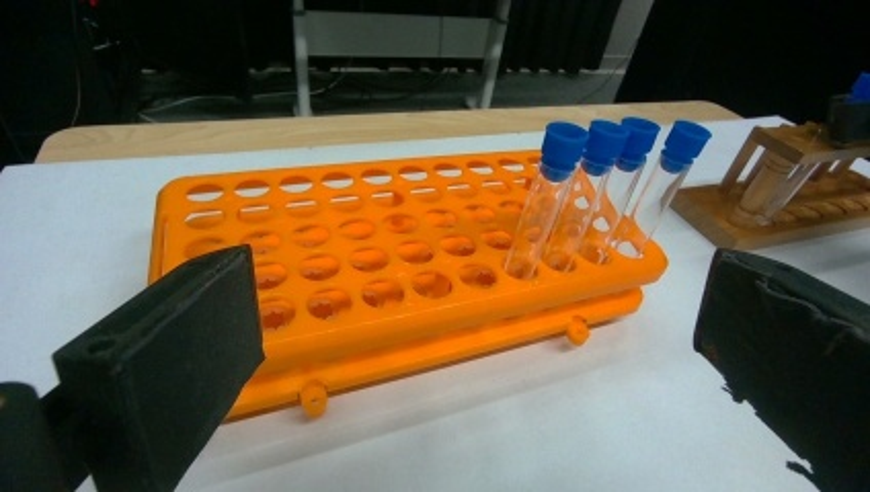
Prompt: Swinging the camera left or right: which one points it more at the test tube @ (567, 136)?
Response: right

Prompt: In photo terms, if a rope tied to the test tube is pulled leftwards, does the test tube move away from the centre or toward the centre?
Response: toward the centre

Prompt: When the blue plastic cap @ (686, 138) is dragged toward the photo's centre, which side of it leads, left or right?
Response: left

